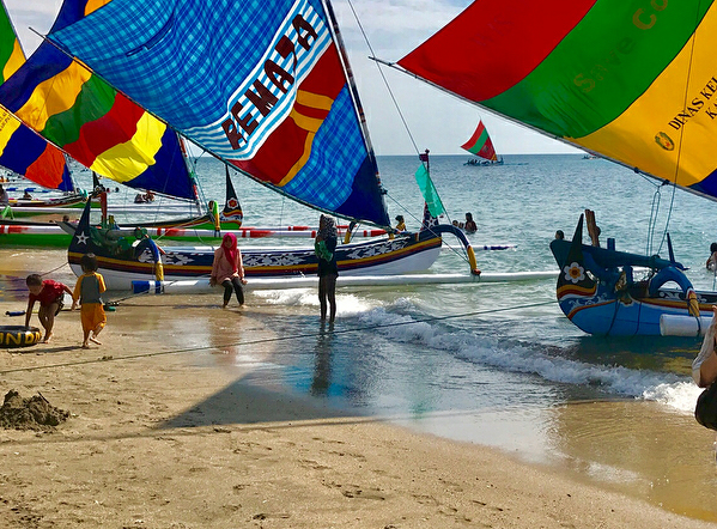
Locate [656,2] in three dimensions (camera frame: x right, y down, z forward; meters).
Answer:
(3.86, -3.38, 11.27)

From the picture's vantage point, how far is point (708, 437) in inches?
350

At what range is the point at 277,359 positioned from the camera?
1277 cm

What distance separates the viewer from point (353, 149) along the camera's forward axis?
18.0m

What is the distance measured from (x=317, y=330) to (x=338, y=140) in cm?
431

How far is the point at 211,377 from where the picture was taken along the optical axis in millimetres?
11214

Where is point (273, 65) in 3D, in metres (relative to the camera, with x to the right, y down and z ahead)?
(-1.65, -3.89, 17.64)

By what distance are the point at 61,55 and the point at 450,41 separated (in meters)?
14.7

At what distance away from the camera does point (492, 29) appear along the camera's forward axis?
41.3ft

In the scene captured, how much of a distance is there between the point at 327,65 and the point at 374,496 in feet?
40.7

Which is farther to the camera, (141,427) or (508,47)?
(508,47)

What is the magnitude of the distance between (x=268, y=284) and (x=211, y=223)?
25.6 feet

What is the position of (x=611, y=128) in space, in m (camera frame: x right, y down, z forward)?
(3.54, -1.90, 12.37)

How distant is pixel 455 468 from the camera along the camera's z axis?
764 cm

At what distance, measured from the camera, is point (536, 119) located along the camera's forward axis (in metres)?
13.0

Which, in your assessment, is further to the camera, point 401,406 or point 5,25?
point 5,25

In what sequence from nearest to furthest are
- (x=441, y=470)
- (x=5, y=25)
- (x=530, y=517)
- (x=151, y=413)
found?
(x=530, y=517) → (x=441, y=470) → (x=151, y=413) → (x=5, y=25)

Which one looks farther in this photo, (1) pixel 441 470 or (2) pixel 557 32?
(2) pixel 557 32

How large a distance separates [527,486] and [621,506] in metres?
0.77

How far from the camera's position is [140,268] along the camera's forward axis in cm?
1977

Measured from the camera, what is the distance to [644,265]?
535 inches

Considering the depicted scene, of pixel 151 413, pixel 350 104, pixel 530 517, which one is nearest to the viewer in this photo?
pixel 530 517

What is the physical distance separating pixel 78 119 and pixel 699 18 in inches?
767
